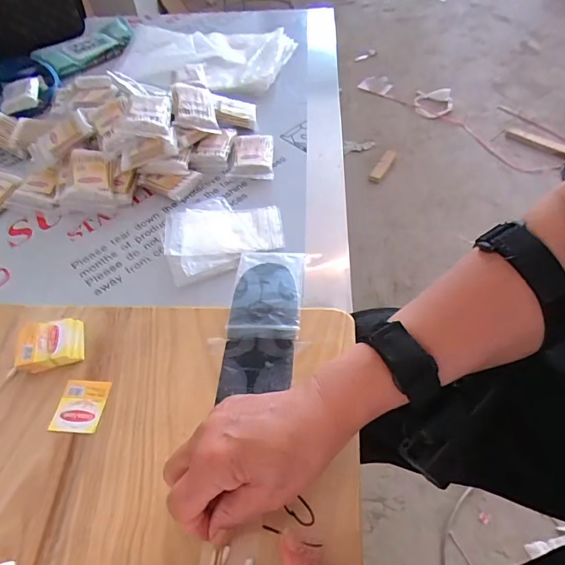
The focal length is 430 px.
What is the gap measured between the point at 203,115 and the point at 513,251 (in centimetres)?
47.5

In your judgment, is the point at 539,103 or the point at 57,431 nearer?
the point at 57,431

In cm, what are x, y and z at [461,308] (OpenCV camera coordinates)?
(11.3, 1.6, 27.0)

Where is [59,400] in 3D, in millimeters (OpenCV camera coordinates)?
(-184, 98, 355)

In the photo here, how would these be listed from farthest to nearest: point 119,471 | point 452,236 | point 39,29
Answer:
1. point 452,236
2. point 39,29
3. point 119,471

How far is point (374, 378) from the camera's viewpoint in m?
0.263

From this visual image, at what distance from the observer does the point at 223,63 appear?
77.7 centimetres

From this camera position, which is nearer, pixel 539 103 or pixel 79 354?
pixel 79 354

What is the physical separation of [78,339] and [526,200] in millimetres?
1195

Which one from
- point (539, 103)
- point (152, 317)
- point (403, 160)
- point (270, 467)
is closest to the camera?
point (270, 467)

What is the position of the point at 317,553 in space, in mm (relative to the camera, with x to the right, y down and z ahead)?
(23, 174, 276)

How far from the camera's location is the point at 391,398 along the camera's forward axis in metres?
0.263

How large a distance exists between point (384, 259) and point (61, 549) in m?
0.934

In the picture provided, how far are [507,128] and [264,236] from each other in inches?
47.56

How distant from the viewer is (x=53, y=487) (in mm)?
314

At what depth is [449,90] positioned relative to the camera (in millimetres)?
1498

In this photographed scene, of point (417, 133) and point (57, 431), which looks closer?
point (57, 431)

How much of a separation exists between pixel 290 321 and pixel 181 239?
19.5 cm

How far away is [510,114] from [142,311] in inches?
57.56

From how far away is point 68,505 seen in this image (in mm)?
306

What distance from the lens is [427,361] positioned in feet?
0.842

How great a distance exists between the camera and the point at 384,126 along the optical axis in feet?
4.770

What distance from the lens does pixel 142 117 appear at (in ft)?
1.832
